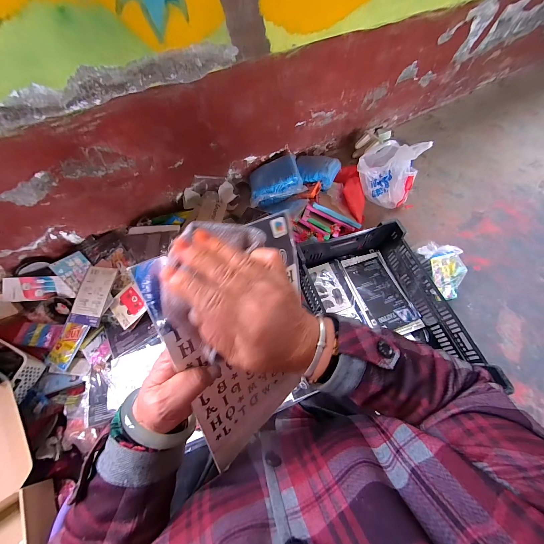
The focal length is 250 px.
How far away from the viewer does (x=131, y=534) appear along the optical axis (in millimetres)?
217

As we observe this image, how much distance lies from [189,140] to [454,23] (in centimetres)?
136.5

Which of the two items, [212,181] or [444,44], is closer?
[212,181]

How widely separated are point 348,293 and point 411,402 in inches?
27.44

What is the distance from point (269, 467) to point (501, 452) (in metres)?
0.203

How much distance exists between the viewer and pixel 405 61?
3.711ft

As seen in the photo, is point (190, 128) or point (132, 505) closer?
point (132, 505)

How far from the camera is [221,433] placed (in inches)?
10.78

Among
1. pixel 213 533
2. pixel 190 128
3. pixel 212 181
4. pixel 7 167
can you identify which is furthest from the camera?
pixel 212 181

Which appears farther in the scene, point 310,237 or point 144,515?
point 310,237

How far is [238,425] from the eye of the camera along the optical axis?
295 millimetres

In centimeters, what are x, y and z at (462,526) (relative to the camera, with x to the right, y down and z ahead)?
(12.3, 16.4, 15.9)

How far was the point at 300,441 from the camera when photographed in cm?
29.3

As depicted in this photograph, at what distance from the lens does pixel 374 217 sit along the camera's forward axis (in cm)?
117.9

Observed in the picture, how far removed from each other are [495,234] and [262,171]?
106.4 centimetres

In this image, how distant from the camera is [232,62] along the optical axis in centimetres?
71.4

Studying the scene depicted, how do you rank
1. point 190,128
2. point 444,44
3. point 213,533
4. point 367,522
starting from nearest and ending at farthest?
1. point 367,522
2. point 213,533
3. point 190,128
4. point 444,44

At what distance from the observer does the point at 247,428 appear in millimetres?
313

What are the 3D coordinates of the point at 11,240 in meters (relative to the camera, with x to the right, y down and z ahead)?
(-0.802, -0.098, 0.756)

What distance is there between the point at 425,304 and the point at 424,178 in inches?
31.13

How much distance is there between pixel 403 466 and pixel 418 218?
1196 mm

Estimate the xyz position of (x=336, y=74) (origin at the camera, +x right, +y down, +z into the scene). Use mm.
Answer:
(251, -768, 952)

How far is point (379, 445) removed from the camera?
0.245 metres
